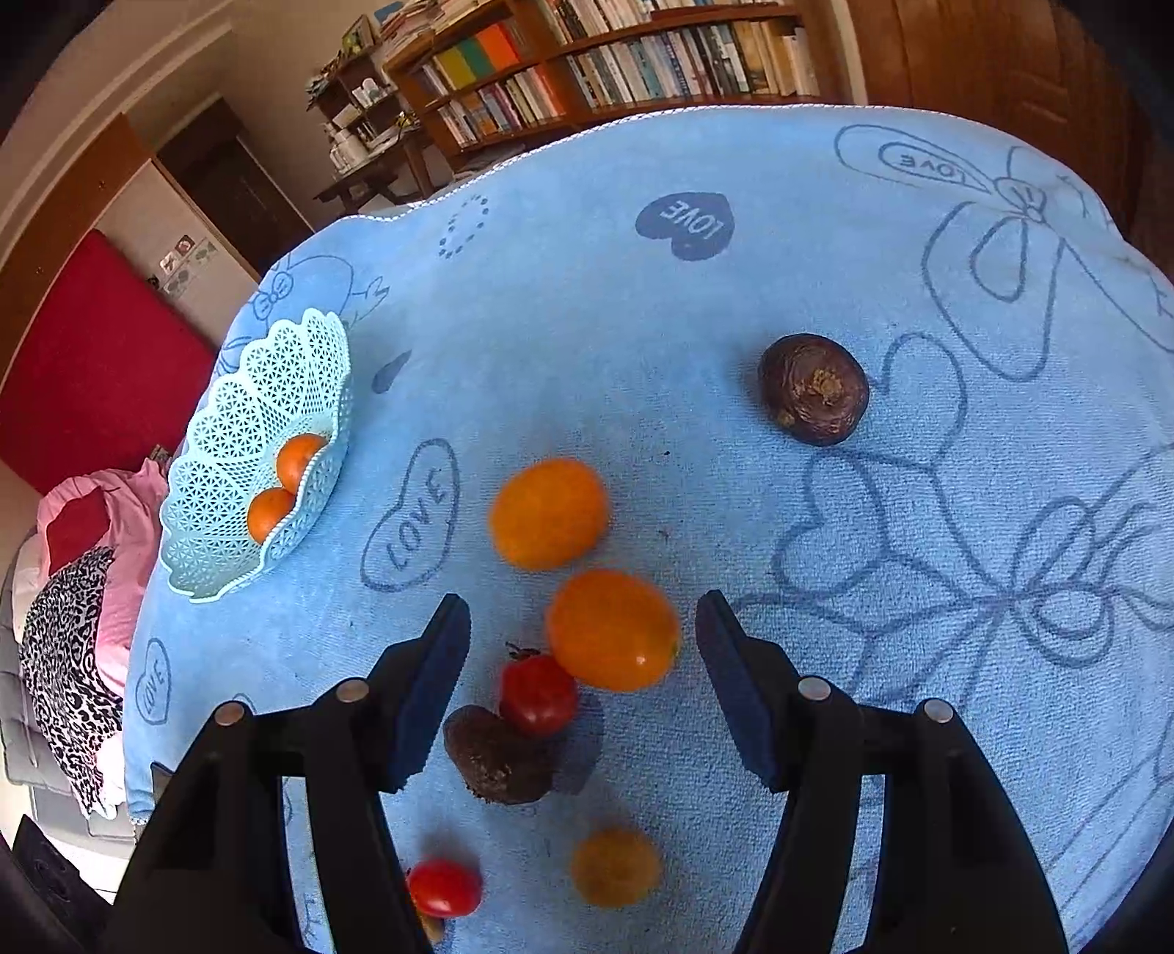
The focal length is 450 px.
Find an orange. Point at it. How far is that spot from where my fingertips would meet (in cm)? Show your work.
Where the fingertips would meet: pixel (586, 608), depth ≈ 12.9 cm
Orange: pixel (613, 630), depth ≈ 12.3 cm
Ahead = object depth - fingertip depth = 12.3 - 12.9 = -0.6 cm
Right of the fingertips ≈ 0.7 cm
Down from the fingertips ≈ 0.5 cm
Straight-line distance = sqrt(ahead^2 + right^2 + down^2) = sqrt((-0.6)^2 + 0.7^2 + 0.5^2) = 1.0 cm
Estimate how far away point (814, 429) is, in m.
0.141
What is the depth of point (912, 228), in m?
0.172
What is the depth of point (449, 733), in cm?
12.2
